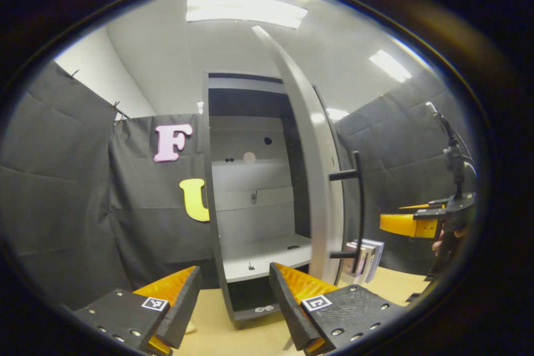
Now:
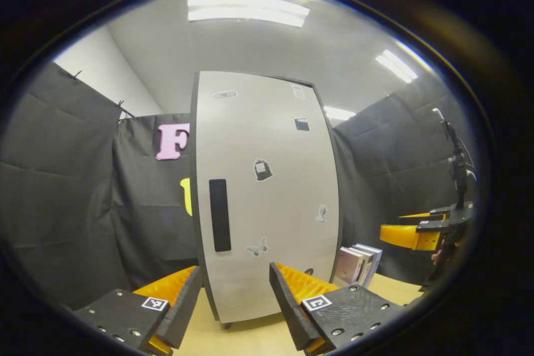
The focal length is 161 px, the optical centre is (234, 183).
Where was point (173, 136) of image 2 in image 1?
[171, 137]
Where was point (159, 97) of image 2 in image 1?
[152, 99]
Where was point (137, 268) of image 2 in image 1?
[139, 272]
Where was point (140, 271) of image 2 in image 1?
[141, 275]
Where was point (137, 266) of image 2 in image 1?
[138, 270]
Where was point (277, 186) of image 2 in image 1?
moved
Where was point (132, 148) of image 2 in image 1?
[129, 150]
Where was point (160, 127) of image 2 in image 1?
[157, 128]
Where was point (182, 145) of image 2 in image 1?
[180, 146]
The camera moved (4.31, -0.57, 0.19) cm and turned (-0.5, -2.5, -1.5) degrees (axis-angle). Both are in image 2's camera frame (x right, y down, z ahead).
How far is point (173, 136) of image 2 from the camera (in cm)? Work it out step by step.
Same point in image 1: (171, 137)
Lens distortion: too large to triangulate
Depth by eye ≈ 108.2 cm
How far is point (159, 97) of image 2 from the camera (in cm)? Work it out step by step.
Same point in image 1: (152, 99)
Lens distortion: too large to triangulate
Depth by eye ≈ 235.6 cm
